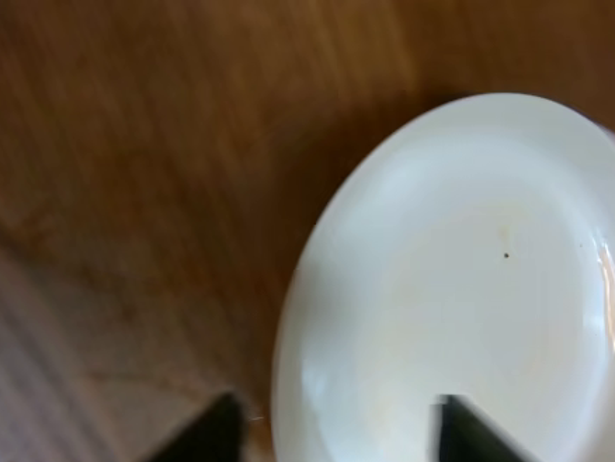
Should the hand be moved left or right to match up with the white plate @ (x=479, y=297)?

right

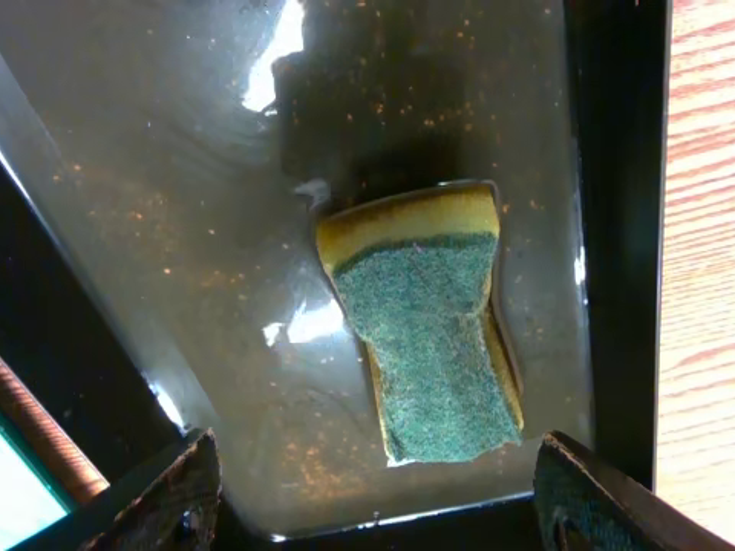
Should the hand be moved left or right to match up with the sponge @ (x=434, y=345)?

right

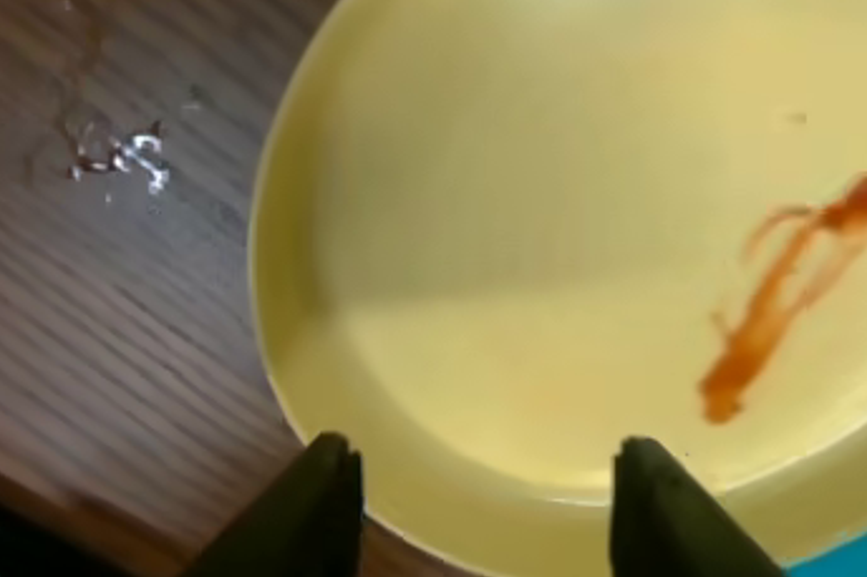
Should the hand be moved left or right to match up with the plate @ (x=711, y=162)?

right

